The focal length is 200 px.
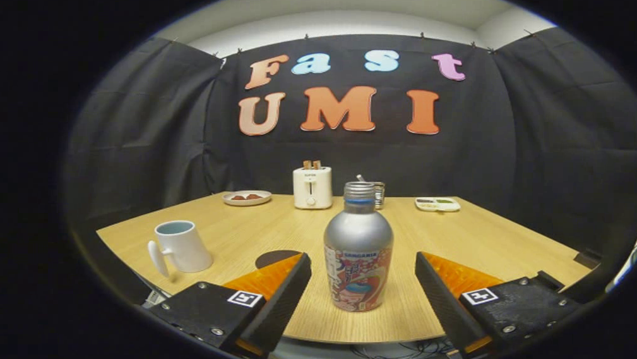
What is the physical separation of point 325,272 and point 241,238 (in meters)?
0.248

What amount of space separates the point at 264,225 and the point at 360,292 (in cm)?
43.2

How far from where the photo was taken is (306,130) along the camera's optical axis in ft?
3.466

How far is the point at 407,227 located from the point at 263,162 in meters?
0.889

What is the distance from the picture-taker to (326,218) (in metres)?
0.631

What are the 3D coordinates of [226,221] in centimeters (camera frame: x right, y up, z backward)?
(-29.8, -14.7, -58.4)

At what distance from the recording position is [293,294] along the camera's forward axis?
0.348 feet

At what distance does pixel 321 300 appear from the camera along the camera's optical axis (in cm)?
23.0

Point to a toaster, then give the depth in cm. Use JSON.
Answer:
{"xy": [312, 188], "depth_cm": 73.9}

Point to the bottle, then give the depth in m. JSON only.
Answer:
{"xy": [358, 248], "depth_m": 0.173}

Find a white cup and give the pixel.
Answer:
(181, 246)

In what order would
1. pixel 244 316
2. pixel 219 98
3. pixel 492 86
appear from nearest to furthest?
pixel 244 316 → pixel 492 86 → pixel 219 98

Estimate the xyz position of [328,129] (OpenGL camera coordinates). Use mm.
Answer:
(46, 296, -1022)

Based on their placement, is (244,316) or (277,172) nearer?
(244,316)

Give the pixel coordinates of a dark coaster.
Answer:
(274,257)

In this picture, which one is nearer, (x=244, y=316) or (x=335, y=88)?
(x=244, y=316)

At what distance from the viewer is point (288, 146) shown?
109.3 cm

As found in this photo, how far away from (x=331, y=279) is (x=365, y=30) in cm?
143.8

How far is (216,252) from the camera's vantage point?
1.189 ft

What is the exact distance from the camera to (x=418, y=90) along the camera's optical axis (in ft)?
2.858

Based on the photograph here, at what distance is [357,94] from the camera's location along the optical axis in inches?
37.91
